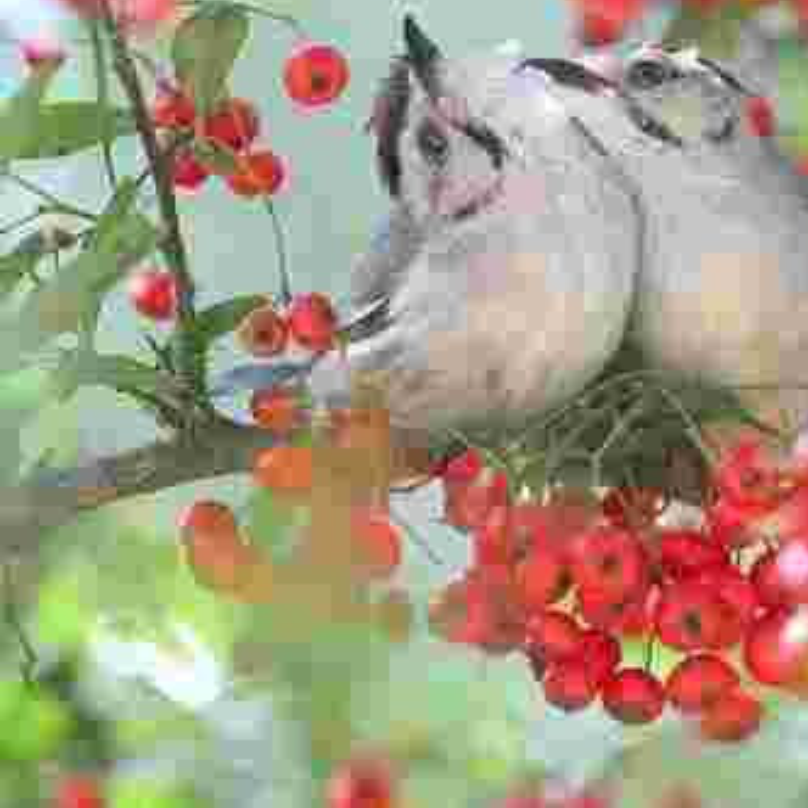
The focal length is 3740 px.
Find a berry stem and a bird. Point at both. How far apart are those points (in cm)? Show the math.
Berry stem: at (174, 225), depth ≈ 46.6 cm
Bird: at (483, 251), depth ≈ 55.8 cm
Gap across the image ≈ 3.6 cm
Depth gap = 55.8 - 46.6 = 9.2 cm
Total distance = sqrt(gap across the image^2 + depth gap^2) = sqrt(3.6^2 + 9.2^2) = 9.9 cm
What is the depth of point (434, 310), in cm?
55.6
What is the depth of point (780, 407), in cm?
54.9
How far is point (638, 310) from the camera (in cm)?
55.3
